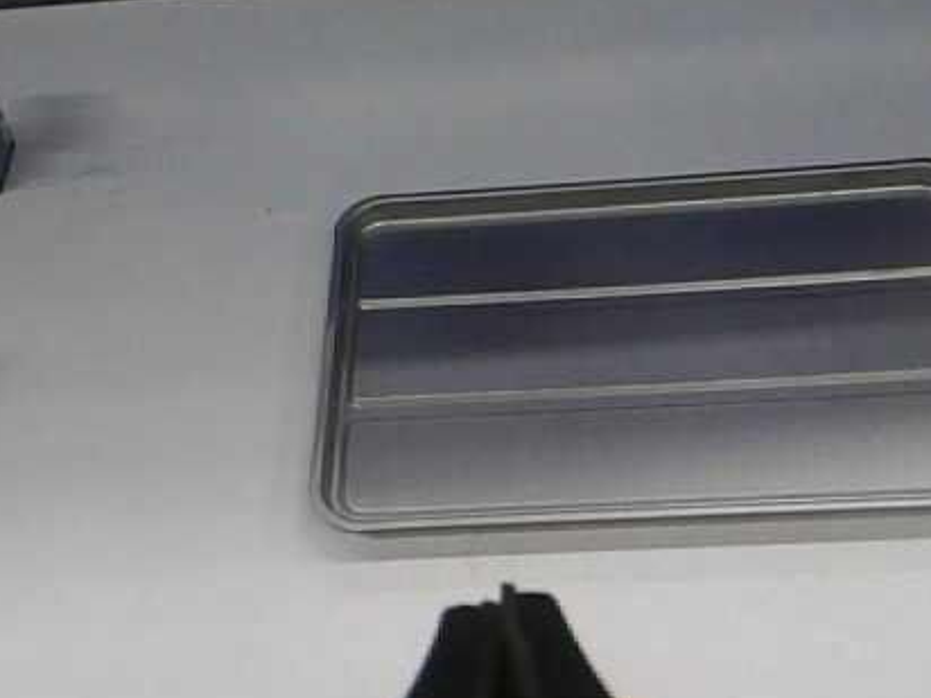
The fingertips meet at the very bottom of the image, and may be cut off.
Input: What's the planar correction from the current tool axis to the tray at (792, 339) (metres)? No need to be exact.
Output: Right 0.10 metres / down 0.05 metres
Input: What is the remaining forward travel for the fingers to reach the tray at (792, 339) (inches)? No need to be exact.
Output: 10 inches
